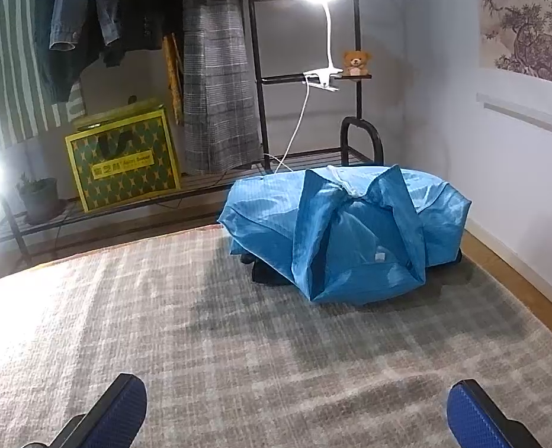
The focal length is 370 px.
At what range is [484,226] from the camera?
1.199m

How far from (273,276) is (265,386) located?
176mm

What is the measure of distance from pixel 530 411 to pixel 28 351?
24.68 inches

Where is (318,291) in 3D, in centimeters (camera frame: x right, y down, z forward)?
(4.8, 7.5, 40.3)

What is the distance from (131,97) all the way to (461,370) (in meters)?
1.261

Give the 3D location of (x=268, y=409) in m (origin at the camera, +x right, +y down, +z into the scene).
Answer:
(-0.009, 0.172, 0.311)

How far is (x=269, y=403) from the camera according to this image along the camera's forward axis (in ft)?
1.040

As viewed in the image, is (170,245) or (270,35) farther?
(270,35)

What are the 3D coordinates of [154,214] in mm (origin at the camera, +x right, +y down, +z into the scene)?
(-502, -47, 1471)

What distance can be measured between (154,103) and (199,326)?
984mm

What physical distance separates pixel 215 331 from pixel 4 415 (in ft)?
0.979

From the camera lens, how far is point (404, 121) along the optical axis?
5.545 feet

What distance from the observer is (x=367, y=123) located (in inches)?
48.45

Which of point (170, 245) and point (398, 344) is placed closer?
point (398, 344)

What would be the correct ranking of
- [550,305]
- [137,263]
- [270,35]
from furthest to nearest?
[270,35]
[550,305]
[137,263]

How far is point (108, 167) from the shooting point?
106.3cm

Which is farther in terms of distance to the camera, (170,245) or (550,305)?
(550,305)

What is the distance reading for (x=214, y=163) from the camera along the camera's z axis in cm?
99.4

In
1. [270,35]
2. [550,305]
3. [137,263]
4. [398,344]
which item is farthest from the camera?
[270,35]

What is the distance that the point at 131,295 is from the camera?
1.663ft

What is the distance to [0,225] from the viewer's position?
44.47 inches

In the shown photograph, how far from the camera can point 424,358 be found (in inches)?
13.85

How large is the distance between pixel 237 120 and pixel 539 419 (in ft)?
3.233
